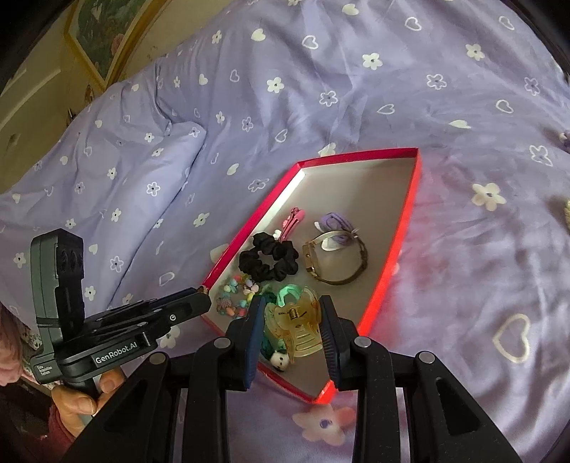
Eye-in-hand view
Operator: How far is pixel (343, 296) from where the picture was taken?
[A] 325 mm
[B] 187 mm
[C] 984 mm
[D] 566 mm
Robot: B
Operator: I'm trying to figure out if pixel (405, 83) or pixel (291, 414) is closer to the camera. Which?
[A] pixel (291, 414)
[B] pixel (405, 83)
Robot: A
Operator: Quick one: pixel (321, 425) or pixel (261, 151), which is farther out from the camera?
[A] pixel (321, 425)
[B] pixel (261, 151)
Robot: B
